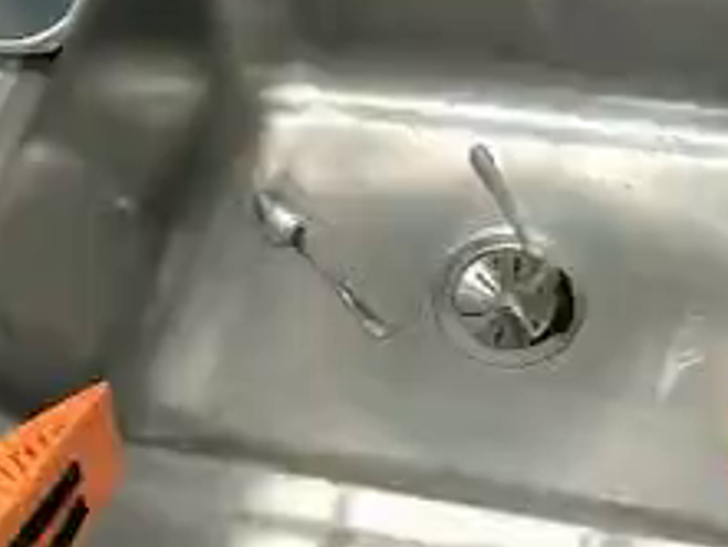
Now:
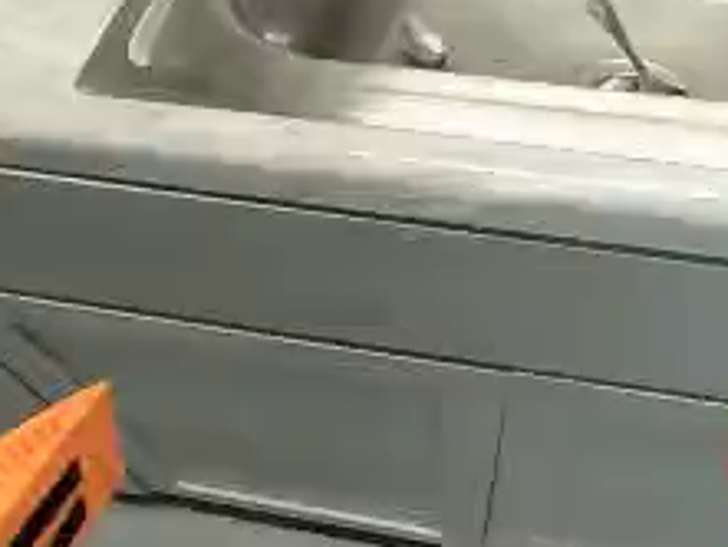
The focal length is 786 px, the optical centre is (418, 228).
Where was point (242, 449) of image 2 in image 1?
out of view
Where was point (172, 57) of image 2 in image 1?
out of view
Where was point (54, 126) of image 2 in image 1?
out of view
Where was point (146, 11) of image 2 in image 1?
out of view
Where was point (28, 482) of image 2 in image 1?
on the gripper
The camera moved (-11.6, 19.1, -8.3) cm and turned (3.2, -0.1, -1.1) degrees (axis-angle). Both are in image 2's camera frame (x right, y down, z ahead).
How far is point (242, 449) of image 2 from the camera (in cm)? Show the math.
Same point in image 1: out of view, so can't triangulate
Estimated depth ≈ 84.1 cm
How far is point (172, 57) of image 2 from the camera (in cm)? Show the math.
Same point in image 1: out of view, so can't triangulate
Estimated depth ≈ 42.0 cm
